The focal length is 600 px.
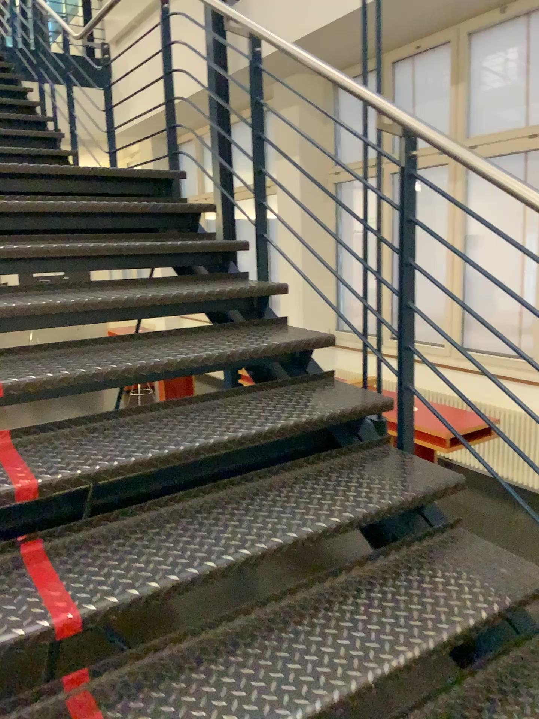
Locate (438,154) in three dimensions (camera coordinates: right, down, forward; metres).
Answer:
(0.50, -0.59, 1.77)

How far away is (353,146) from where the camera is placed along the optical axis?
2.07 m

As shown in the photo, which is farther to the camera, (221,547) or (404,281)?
(404,281)

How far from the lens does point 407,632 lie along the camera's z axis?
4.26 ft

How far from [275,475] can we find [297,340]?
0.55m

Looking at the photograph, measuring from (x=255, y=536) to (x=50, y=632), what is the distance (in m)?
0.48

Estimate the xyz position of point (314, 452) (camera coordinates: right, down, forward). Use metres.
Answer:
(0.15, 0.33, 1.98)

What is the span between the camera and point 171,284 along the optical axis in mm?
2193

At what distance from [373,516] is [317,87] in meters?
1.51

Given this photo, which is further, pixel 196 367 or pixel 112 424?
pixel 196 367

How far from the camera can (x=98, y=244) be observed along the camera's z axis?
227 cm

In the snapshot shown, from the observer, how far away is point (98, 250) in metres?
2.24

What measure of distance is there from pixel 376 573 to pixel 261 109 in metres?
1.87

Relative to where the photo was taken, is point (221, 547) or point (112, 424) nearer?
point (221, 547)

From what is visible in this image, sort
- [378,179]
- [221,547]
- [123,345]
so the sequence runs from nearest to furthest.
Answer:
1. [221,547]
2. [123,345]
3. [378,179]

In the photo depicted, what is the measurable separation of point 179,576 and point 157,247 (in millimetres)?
1426

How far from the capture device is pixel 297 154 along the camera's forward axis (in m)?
2.31

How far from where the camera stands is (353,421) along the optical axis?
6.63 feet

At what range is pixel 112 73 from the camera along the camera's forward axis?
12.8ft

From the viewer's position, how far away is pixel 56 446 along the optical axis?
152 centimetres

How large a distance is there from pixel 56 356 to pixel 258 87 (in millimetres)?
1453

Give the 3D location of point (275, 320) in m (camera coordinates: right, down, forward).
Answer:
(0.03, -0.13, 2.39)

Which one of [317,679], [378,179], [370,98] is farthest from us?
[378,179]
